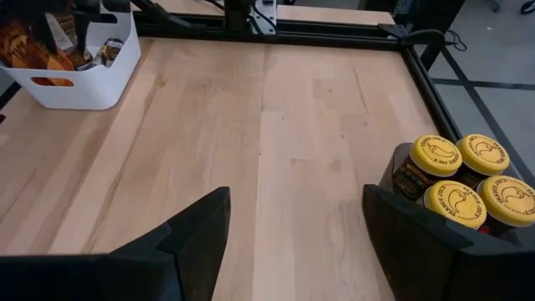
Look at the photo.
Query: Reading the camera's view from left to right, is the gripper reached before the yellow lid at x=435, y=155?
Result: yes
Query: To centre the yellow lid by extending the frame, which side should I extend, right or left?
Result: right
